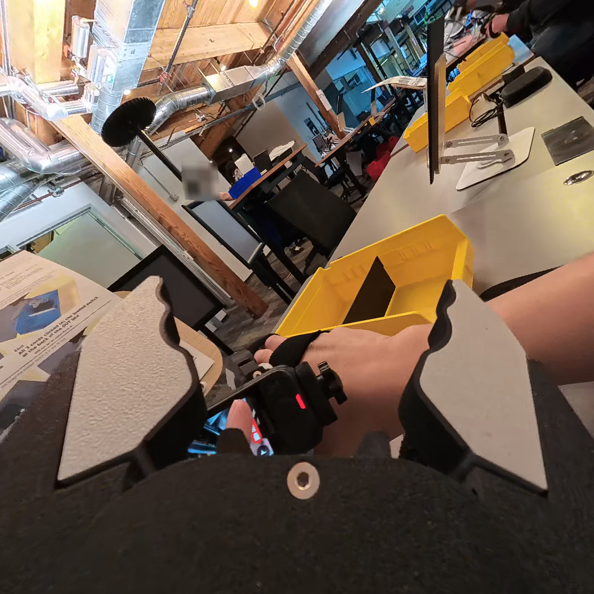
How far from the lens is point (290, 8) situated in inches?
177.08

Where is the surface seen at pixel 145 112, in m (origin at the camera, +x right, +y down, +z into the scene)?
(-0.975, -1.206, 1.793)

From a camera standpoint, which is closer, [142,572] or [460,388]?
[142,572]

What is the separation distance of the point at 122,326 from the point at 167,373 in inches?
1.11

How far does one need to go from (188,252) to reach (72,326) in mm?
2840

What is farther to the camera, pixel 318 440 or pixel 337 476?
pixel 318 440

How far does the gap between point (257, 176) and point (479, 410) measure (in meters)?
2.658

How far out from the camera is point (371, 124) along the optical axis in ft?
14.739

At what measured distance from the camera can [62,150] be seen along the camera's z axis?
268.5 centimetres

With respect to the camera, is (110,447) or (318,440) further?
(318,440)

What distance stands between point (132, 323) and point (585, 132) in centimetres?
86.7

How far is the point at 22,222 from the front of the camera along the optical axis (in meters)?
3.221

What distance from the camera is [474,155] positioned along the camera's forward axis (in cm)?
67.9

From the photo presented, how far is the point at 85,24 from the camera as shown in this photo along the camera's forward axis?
6.937ft

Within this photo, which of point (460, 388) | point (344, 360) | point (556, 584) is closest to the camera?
point (556, 584)

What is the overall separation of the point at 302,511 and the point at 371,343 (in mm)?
169

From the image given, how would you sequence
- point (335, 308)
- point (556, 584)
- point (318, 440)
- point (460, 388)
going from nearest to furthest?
point (556, 584), point (460, 388), point (318, 440), point (335, 308)

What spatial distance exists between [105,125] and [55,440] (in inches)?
86.14

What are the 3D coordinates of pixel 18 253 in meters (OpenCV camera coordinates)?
(-0.516, -0.085, 0.535)

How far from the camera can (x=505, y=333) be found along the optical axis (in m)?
0.087

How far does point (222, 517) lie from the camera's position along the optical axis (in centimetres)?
4.7

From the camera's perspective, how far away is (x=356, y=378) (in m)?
0.189

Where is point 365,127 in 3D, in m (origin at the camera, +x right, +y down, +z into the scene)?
(1.128, -2.774, 4.370)
